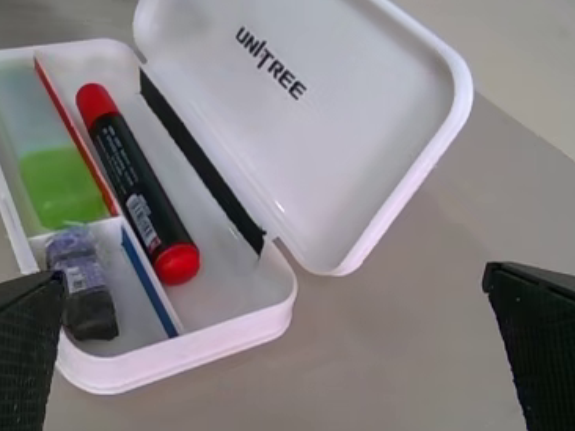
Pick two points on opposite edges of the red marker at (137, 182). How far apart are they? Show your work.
Real span ≈ 1.7 cm
Endpoints: (116, 194), (155, 173)
Span in the image = √((155 - 116)² + (194 - 173)²) = 44 px
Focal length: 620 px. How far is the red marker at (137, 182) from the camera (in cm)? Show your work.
Depth = focal length × real span / span in the image = 620 × 1.7 / 44 = 24.0 cm
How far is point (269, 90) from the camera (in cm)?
24.1
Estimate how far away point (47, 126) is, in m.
0.26
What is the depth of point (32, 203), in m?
0.24
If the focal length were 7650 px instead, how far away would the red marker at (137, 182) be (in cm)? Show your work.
Depth = focal length × real span / span in the image = 7650 × 1.7 / 44 = 295.6 cm
